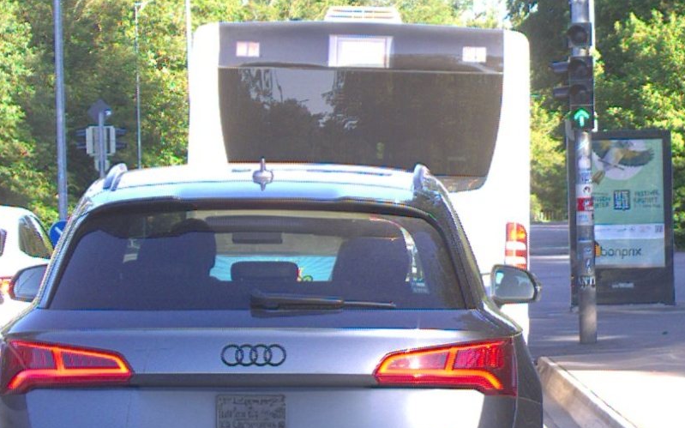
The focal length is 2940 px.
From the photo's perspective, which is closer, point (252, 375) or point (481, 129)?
point (252, 375)

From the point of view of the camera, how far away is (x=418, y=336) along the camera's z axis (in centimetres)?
896

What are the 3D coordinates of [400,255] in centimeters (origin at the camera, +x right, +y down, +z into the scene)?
(18, 13, 910)

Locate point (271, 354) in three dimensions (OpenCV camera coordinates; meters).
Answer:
(-0.22, 0.42, 8.87)

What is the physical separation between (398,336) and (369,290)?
1.19ft

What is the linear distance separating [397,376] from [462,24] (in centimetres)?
1243

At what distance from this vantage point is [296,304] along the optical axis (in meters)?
8.94

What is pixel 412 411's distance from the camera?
29.2ft

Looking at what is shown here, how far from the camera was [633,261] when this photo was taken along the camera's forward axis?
129ft

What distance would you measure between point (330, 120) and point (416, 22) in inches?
42.1

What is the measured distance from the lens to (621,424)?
63.4 ft

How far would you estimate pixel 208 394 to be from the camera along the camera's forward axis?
8.88 m

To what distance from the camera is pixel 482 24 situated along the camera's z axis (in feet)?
69.6

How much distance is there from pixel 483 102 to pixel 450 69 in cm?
34

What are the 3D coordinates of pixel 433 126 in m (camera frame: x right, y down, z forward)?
(0.65, -0.62, 21.08)

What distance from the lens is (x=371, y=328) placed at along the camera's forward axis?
29.3ft

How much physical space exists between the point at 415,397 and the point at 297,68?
12326 mm

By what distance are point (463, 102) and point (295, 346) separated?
40.4 ft

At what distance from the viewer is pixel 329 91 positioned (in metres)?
21.1
